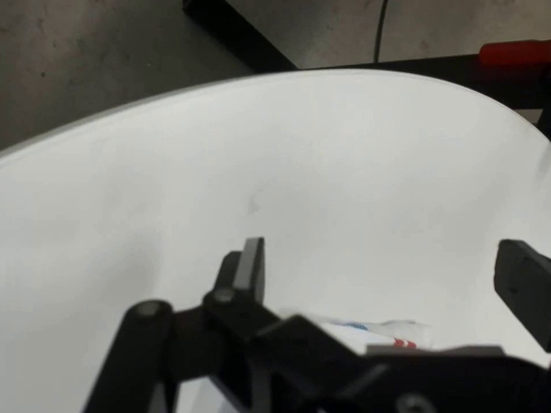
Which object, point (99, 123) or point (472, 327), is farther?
point (472, 327)

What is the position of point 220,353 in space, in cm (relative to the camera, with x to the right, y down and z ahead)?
(-1.5, 4.0, 11.5)

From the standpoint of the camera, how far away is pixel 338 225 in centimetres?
25.0

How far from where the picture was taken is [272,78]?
0.674 feet

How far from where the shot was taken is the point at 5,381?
17.6 centimetres

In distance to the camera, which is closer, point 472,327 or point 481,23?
point 472,327

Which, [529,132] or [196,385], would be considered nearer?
[196,385]

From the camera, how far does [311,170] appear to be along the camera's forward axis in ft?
0.756

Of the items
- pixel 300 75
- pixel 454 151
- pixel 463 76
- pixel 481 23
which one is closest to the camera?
pixel 300 75

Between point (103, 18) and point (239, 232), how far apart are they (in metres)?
0.781

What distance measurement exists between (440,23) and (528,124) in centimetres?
112.0

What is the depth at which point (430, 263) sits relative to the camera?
302 mm

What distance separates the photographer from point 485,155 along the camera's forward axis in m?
0.306

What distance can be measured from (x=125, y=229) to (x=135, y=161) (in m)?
0.030

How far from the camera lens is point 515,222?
34.9 cm

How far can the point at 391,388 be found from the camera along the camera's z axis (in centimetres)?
7.4

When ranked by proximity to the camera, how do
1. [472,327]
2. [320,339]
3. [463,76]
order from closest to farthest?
[320,339] < [472,327] < [463,76]

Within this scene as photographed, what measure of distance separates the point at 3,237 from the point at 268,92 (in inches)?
4.97

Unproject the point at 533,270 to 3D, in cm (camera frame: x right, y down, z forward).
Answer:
(8.5, 2.1, 13.3)

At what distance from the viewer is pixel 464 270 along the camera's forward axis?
326 millimetres

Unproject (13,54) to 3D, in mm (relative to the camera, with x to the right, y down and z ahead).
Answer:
(-459, -268, 774)

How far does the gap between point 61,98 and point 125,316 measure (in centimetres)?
83.1

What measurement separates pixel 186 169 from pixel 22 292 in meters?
0.081
